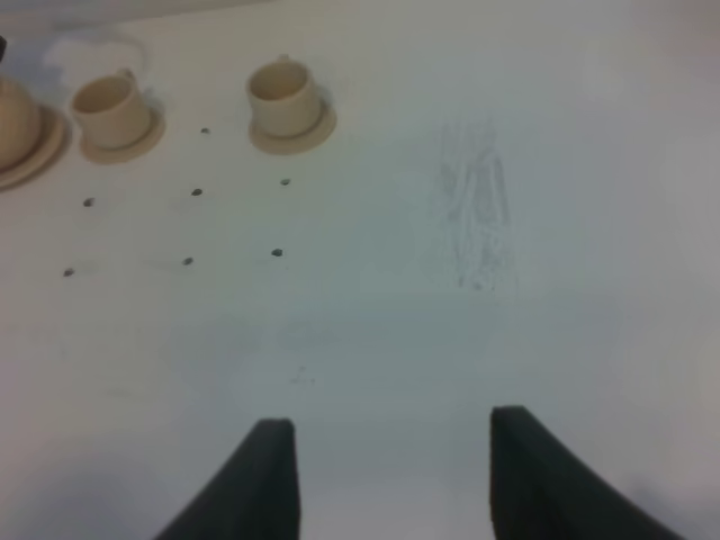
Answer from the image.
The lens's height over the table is 13.8 inches.
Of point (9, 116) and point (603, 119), point (9, 116) is higher.
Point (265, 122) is 0.9 inches above the table.
